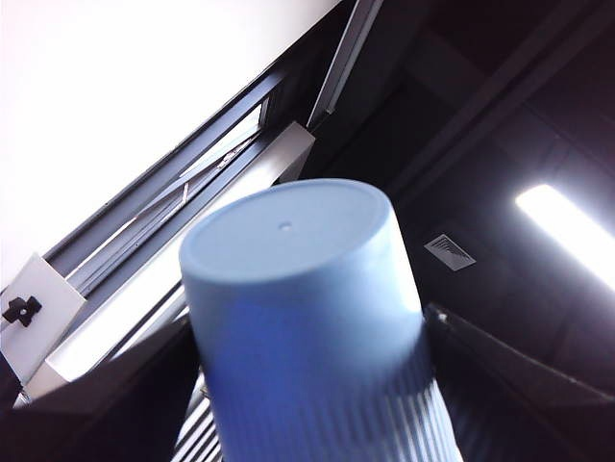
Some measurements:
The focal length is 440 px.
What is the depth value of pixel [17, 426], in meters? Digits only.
0.060
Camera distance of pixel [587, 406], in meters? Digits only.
0.067
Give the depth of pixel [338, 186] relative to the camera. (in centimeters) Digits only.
12.1
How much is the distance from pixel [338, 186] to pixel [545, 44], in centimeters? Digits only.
200.1
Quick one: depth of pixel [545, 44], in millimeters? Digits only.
1745
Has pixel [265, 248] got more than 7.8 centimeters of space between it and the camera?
yep
